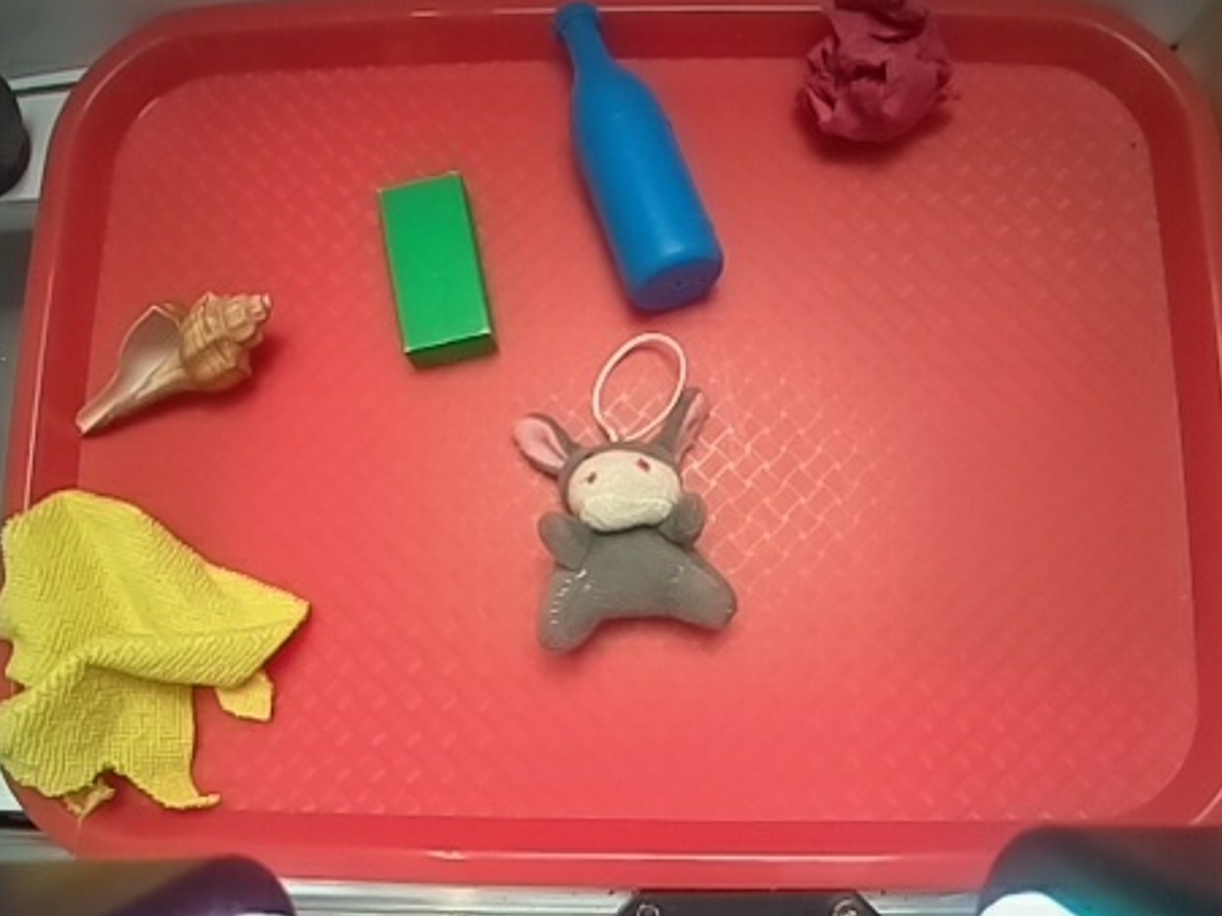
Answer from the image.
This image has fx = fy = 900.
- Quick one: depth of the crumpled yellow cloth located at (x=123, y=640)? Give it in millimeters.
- 276 mm
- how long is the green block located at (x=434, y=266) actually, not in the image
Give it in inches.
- 2.5 in
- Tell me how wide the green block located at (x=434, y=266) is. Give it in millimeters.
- 30 mm
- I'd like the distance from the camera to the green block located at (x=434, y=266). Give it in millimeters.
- 298 mm
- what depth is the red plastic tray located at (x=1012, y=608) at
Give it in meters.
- 0.299 m
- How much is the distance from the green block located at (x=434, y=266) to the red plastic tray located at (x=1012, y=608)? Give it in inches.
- 8.9 in
